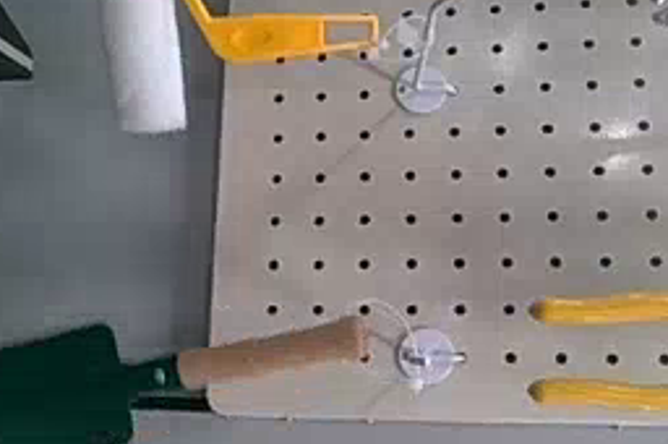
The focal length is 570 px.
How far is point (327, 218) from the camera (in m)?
0.363
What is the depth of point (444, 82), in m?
0.367
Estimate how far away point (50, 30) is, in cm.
44.9
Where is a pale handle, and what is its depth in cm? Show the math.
Location: (335, 343)
Opposite edges: (182, 374), (366, 336)
Apparent size = √((366 - 182)² + (374 - 336)²) = 188 px
Physical size ≈ 8.4 cm
Distance from the camera = focal length × physical size / apparent size = 570 × 8.4 / 188 = 25.5 cm
